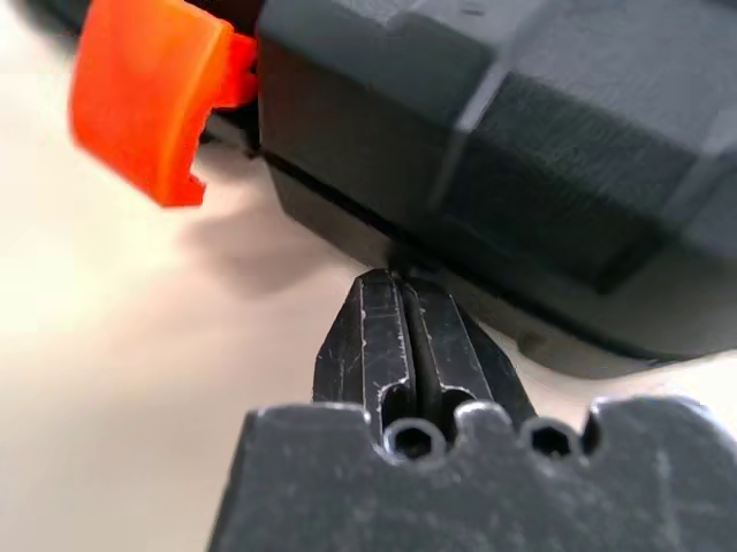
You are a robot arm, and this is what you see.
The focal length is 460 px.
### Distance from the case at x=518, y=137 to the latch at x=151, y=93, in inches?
2.4 in

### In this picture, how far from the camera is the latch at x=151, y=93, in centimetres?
7.7 cm

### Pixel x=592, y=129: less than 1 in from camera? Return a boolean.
false

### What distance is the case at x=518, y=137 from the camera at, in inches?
2.4 in

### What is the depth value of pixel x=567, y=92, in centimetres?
6.5 cm

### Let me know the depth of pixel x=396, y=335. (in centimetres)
6.7 cm

